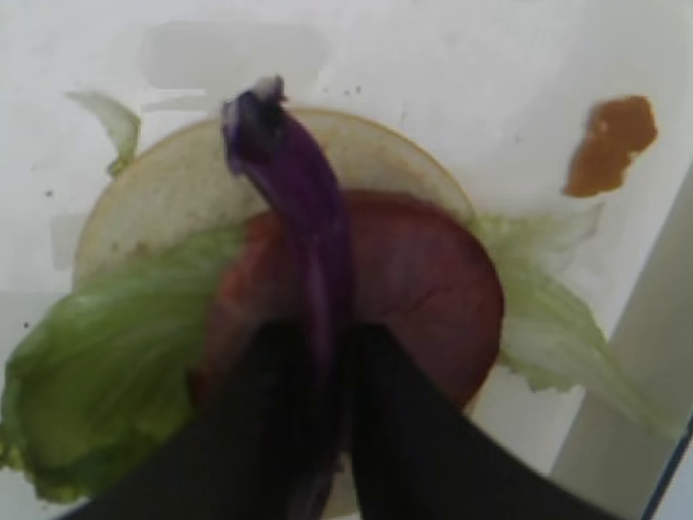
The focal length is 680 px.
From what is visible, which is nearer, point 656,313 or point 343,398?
point 343,398

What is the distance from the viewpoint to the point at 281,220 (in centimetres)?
11.1

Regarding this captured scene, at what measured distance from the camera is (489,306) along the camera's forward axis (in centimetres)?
13.4

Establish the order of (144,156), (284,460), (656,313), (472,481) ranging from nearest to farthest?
(472,481) < (284,460) < (144,156) < (656,313)

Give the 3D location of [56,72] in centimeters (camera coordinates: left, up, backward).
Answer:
(5.9, 3.8, -13.5)

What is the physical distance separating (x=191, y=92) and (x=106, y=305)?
0.157 feet

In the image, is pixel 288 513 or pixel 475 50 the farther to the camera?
pixel 475 50

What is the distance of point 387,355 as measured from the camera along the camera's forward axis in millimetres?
104

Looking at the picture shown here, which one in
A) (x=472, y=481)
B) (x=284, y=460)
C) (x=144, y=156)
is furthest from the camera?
(x=144, y=156)

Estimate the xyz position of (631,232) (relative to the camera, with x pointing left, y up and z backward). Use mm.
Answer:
(-66, 7, -163)

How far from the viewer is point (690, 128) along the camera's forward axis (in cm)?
15.8

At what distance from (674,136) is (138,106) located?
0.119 meters

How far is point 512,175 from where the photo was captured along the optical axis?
15.5 cm

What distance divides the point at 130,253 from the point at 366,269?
0.049 m

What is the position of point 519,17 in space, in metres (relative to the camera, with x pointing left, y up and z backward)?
(-0.037, 0.052, -0.145)

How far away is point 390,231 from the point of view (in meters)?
0.119

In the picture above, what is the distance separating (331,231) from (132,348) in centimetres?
4.3

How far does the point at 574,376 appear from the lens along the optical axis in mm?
141

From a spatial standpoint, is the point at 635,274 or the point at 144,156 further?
the point at 635,274

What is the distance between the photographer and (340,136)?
13.5cm

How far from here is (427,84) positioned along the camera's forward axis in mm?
146

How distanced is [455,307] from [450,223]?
0.017 meters
